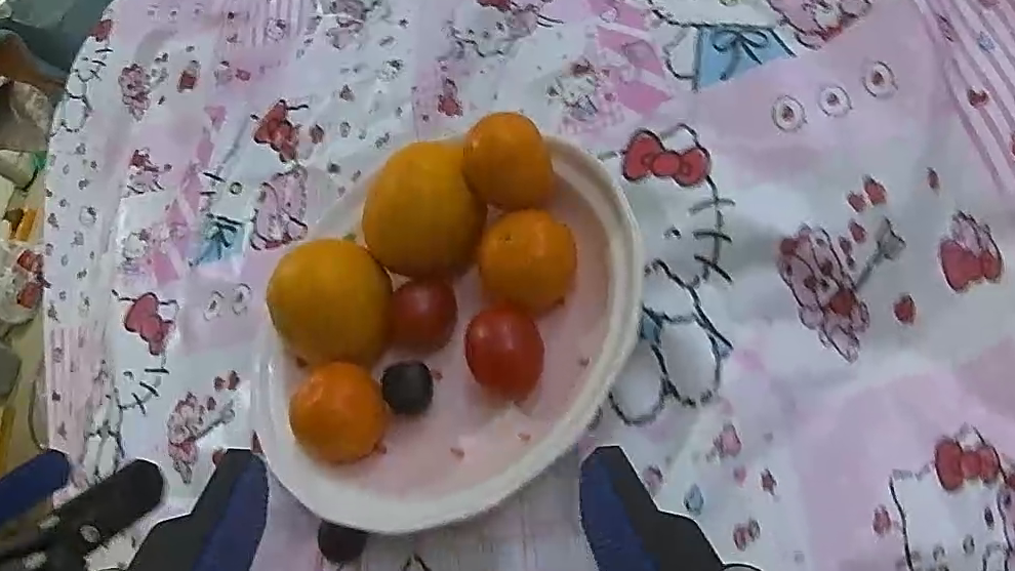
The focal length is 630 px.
Edge to edge, the red tomato at (500, 336) spans 3.3 centimetres.
Looking through the camera, the cloth at (950, 345) is about 16.8 centimetres away.
From where the picture was taken, the plate is about 25.7 centimetres away.
The picture puts the red tomato at (500, 336) at a depth of 24.7 centimetres.
